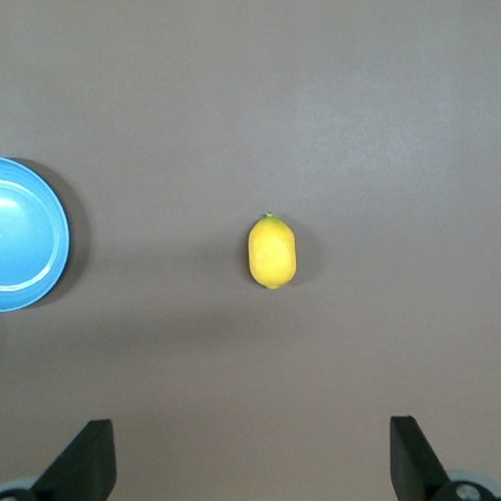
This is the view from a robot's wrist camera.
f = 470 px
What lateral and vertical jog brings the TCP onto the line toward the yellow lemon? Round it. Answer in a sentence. Go 0 cm right and 3 cm up.
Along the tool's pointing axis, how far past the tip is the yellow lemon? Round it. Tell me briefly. 40 cm ahead.
